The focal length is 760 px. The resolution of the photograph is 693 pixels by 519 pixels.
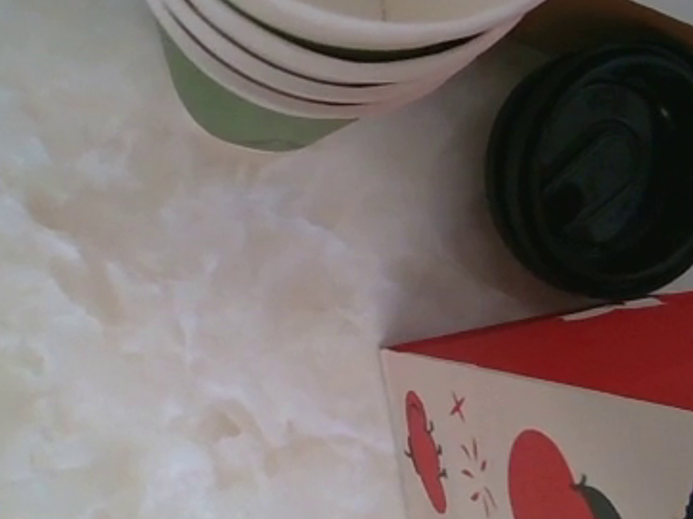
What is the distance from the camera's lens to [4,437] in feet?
0.794

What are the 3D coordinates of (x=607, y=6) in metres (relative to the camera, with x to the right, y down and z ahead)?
(0.086, -0.083, 0.249)

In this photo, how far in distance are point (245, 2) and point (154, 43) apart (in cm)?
15.4

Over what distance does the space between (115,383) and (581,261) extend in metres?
0.164

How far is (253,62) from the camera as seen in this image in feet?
0.472

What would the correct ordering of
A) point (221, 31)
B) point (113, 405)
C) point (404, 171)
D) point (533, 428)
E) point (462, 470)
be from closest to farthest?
1. point (221, 31)
2. point (533, 428)
3. point (462, 470)
4. point (113, 405)
5. point (404, 171)

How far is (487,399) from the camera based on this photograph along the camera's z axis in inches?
8.16

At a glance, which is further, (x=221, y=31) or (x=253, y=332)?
(x=253, y=332)

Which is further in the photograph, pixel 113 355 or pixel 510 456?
pixel 113 355

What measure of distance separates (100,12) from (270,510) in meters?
0.183

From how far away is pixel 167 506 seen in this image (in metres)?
0.253

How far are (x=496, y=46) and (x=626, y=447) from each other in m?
0.182

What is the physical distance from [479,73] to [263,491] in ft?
0.569

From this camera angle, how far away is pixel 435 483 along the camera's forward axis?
0.247m

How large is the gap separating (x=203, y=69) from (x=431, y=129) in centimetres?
13.5

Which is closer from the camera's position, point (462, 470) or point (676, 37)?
point (462, 470)

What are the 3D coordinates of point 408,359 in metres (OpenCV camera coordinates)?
(0.020, 0.033, 0.251)

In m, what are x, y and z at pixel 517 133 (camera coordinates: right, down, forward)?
(0.057, -0.043, 0.254)

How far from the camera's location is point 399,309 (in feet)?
0.908

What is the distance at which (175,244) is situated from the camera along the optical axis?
259 millimetres

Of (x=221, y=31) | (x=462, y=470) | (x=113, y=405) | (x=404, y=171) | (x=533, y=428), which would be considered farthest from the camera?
(x=404, y=171)

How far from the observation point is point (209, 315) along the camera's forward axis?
10.25 inches

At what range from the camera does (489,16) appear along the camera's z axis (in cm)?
12.0
